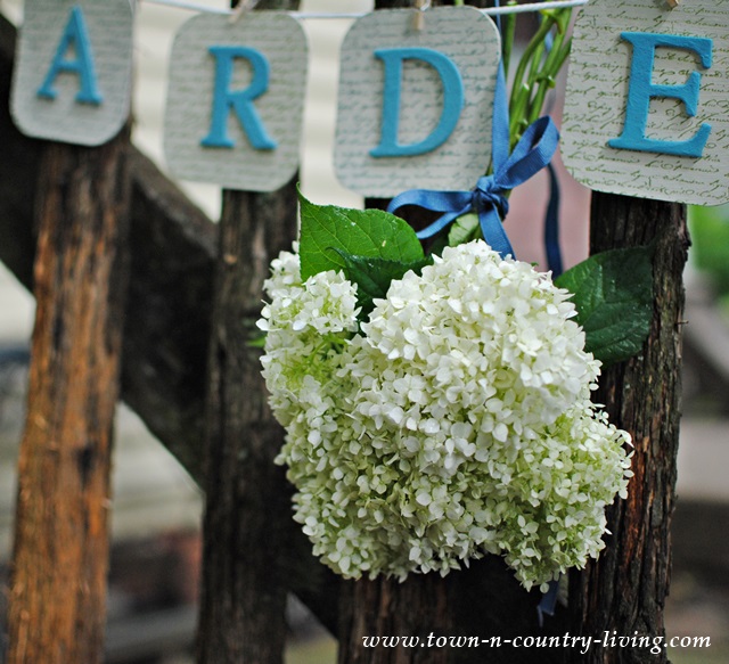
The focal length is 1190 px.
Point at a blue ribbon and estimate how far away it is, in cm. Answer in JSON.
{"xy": [494, 182], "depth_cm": 69.9}
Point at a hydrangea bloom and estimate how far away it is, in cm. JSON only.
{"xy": [442, 419], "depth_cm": 61.4}
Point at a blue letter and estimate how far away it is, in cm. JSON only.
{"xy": [650, 91], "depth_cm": 67.3}
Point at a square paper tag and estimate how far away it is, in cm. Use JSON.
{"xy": [416, 100], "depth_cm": 73.5}
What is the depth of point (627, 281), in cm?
68.1
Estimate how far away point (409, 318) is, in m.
0.618
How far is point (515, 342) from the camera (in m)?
0.600
